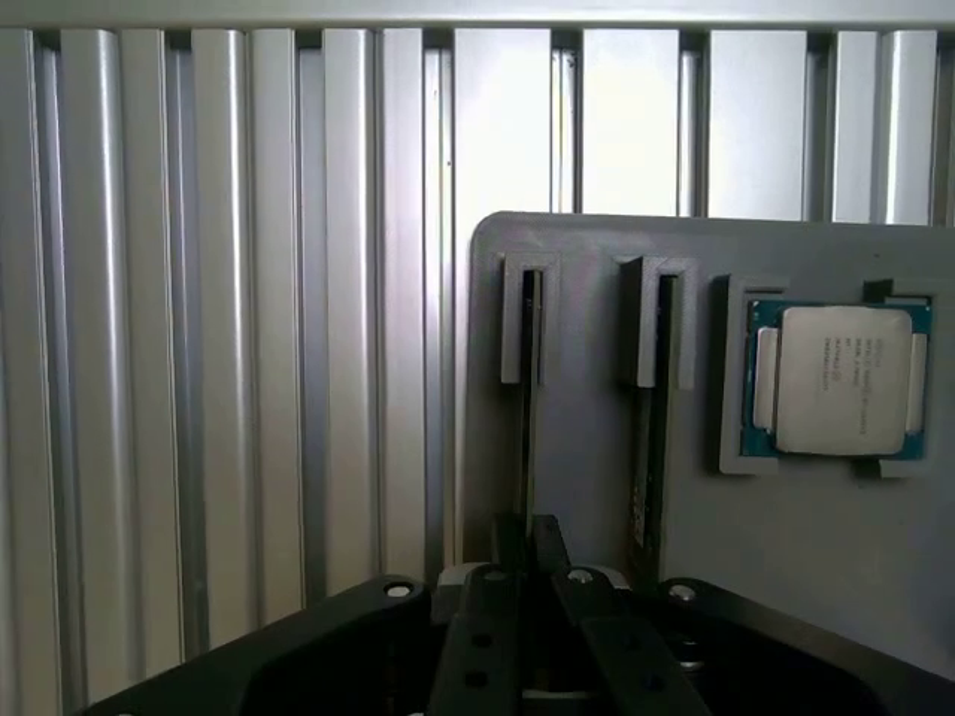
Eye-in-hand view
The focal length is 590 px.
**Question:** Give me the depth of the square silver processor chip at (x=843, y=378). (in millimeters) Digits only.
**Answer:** 164

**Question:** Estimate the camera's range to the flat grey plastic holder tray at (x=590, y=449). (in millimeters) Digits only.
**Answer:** 179

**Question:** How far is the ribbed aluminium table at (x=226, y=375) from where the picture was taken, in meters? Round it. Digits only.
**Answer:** 0.18

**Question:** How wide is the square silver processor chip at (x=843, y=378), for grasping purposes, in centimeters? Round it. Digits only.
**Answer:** 4

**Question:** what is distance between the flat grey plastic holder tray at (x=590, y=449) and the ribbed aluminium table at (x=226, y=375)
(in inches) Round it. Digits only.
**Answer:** 5

